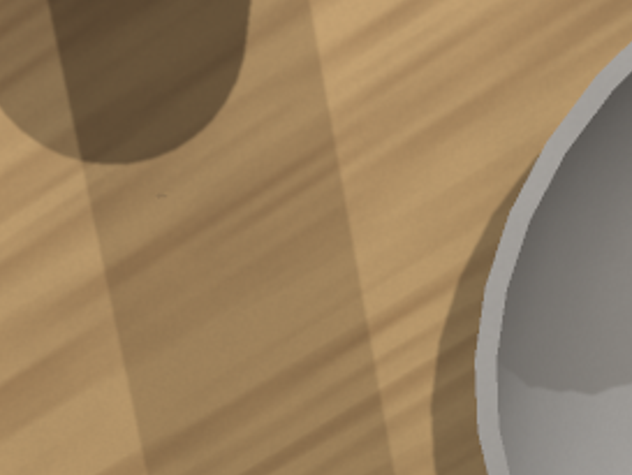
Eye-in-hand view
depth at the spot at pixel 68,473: 19.1 cm
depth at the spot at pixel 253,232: 18.4 cm
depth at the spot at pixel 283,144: 18.1 cm
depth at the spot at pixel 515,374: 17.3 cm
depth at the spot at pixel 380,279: 18.8 cm
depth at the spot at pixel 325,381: 19.1 cm
